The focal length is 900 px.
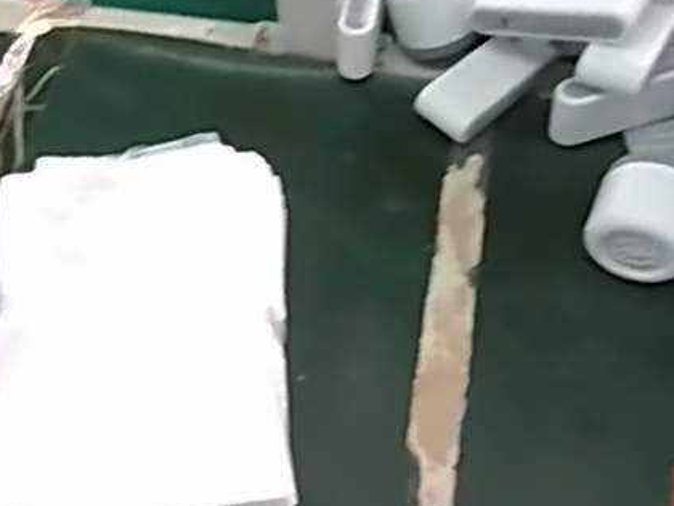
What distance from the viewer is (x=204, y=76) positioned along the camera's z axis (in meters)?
0.593

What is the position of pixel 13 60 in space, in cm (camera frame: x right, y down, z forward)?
(-22.8, -13.5, 62.7)

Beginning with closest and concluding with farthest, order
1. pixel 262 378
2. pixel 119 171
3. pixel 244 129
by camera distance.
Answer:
pixel 262 378 < pixel 119 171 < pixel 244 129

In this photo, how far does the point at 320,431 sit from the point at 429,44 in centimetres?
27.7

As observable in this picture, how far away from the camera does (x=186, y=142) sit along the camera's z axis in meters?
0.521

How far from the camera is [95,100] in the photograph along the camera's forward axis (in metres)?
0.582

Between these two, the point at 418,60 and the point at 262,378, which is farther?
the point at 418,60

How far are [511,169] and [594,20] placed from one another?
0.101 m

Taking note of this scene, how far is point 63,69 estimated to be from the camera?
0.607 metres

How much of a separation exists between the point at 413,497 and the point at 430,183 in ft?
0.661

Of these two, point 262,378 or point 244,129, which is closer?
point 262,378

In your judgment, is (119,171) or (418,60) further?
(418,60)

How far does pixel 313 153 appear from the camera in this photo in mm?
577

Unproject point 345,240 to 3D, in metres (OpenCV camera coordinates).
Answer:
(0.005, -0.007, 0.546)

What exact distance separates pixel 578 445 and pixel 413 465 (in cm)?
9.0

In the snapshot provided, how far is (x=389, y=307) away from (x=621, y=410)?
0.138 meters

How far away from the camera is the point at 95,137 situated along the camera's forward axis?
569 mm

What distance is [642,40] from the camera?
541 mm

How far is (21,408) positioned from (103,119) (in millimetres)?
211

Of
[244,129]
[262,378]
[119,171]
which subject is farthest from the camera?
[244,129]

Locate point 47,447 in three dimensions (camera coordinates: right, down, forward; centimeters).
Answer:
(-14.1, 9.4, 43.1)

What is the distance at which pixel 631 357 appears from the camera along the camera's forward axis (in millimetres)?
510

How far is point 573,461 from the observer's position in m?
0.480
